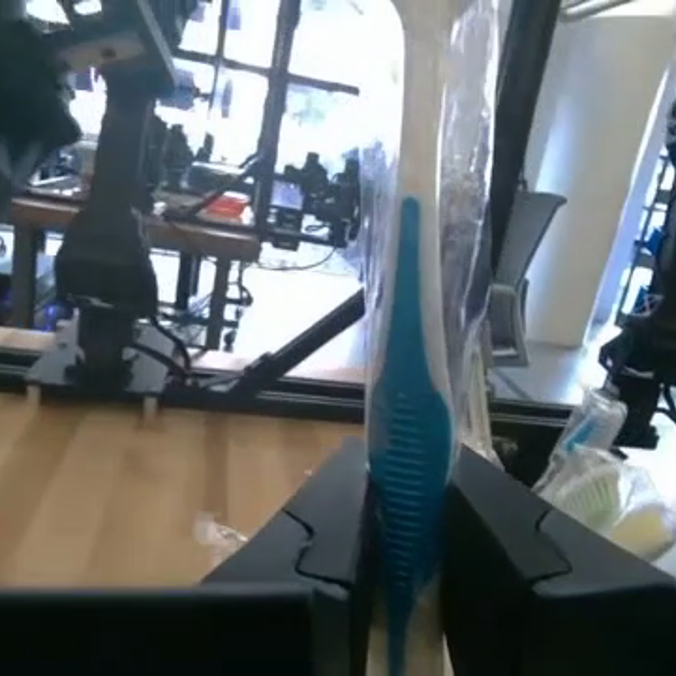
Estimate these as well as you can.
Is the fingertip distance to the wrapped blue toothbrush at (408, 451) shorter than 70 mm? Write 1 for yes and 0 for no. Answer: 1
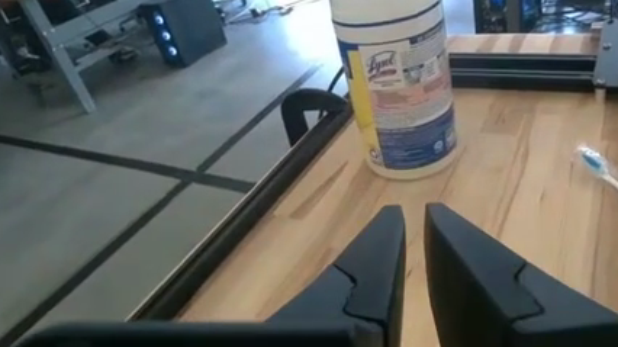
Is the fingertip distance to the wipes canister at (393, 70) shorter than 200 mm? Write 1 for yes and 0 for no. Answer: 0
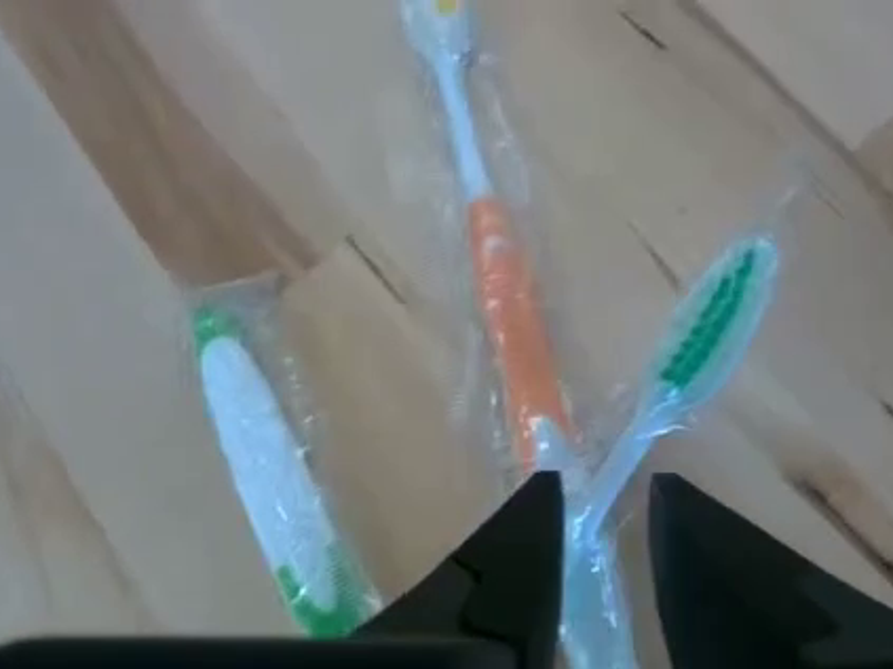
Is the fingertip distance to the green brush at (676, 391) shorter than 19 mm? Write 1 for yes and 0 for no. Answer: 0
